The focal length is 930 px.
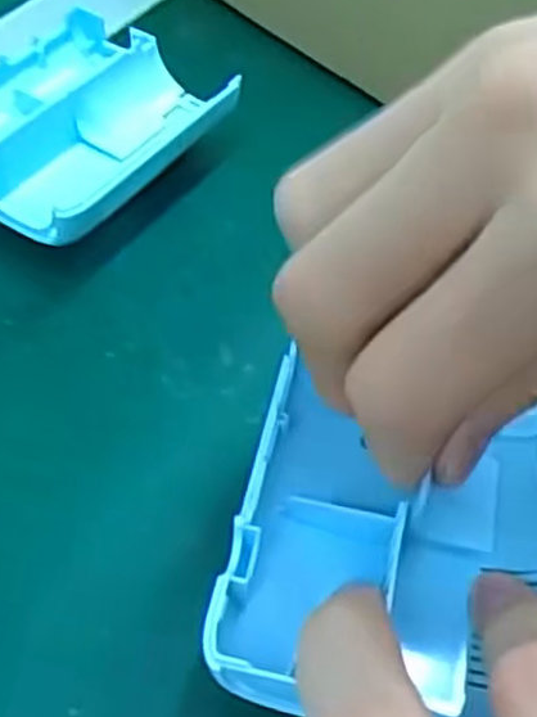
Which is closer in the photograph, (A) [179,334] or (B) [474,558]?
(B) [474,558]

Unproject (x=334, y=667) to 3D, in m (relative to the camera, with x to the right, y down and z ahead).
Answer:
(0.011, 0.051, 0.155)

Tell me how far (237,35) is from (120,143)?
0.092 m

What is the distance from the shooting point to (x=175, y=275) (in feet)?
0.872

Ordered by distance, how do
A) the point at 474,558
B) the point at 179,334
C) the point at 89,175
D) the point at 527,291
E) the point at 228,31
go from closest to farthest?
the point at 527,291 → the point at 474,558 → the point at 179,334 → the point at 89,175 → the point at 228,31

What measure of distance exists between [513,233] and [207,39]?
0.231m

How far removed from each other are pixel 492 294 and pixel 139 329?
0.128 m

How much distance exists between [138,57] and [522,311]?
185 millimetres

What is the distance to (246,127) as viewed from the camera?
0.306m

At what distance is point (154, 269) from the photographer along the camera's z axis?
0.872 feet

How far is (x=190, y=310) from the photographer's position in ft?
0.843

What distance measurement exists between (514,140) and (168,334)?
0.129 metres

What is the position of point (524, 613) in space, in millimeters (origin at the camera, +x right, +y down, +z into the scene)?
(50, 49, 180)

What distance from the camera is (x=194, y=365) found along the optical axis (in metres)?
0.247

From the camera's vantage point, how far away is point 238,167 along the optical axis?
0.293m

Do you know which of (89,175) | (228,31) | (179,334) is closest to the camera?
(179,334)

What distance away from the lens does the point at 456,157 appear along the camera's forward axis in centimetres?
14.8

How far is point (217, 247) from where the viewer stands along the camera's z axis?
27.5cm

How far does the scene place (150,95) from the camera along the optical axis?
293mm

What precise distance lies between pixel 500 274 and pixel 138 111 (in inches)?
6.87

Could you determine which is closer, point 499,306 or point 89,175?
point 499,306

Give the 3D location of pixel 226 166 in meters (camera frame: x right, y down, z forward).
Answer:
(-0.013, -0.061, 0.293)
